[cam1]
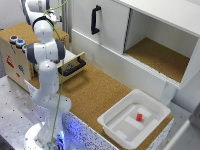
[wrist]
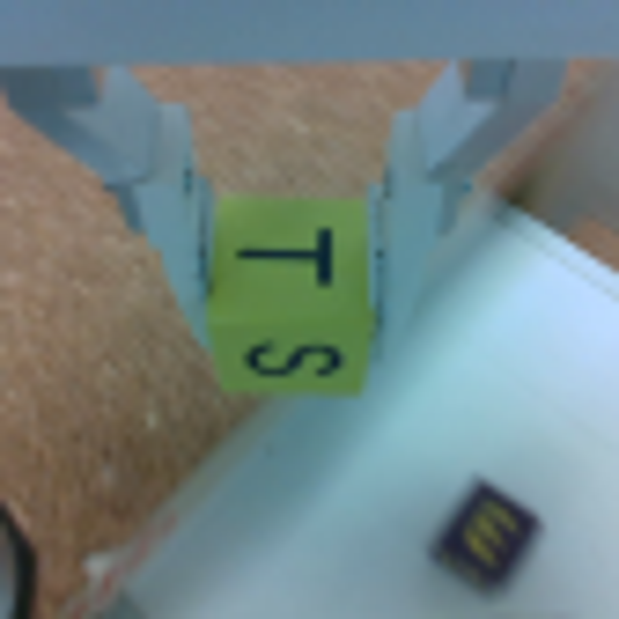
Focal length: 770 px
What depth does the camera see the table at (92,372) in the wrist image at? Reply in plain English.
Around 27.2 cm.
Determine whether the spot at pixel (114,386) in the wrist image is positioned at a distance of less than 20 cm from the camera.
No
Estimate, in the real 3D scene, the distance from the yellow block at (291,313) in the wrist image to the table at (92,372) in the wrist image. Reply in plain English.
~12.4 cm
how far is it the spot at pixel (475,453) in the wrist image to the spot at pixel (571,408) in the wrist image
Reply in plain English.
5.2 cm or so.
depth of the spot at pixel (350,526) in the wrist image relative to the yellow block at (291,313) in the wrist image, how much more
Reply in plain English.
About 17.2 cm further away.
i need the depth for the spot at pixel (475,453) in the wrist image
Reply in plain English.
Looks like 35.8 cm.
